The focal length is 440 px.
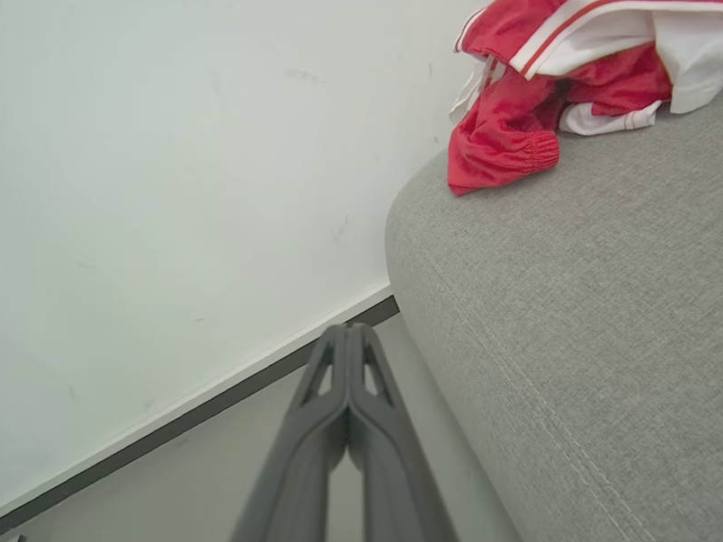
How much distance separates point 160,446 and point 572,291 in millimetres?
895

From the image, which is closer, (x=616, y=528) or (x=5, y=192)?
(x=616, y=528)

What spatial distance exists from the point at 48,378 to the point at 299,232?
52.1 cm

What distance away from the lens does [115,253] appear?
0.668 metres

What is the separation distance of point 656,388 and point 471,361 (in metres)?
0.113

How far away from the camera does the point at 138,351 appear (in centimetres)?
75.7

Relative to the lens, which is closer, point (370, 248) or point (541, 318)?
point (541, 318)

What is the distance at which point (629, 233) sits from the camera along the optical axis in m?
0.232

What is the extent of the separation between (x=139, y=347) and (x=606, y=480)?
0.762 meters

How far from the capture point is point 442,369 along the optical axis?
32.6 centimetres

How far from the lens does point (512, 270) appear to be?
273 mm

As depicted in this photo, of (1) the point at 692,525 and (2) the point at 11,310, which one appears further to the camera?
(2) the point at 11,310

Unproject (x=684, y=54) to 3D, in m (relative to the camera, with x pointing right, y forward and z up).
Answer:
(0.176, 0.244, 0.118)

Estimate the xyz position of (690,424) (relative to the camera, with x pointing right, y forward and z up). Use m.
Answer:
(0.127, 0.162, -0.059)

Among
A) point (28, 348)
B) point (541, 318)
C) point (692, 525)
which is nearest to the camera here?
point (692, 525)

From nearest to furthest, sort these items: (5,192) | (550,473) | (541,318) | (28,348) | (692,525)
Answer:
(692,525)
(550,473)
(541,318)
(5,192)
(28,348)

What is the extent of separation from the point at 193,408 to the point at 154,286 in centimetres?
27.1

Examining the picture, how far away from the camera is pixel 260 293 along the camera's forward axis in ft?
2.469

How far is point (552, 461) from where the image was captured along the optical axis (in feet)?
0.666

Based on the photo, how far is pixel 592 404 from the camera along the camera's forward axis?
0.195 m

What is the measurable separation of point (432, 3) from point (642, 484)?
61.8cm

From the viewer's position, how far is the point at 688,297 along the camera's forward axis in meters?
0.192

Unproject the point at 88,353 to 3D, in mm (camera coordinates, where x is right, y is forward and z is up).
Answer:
(-475, 738, -143)
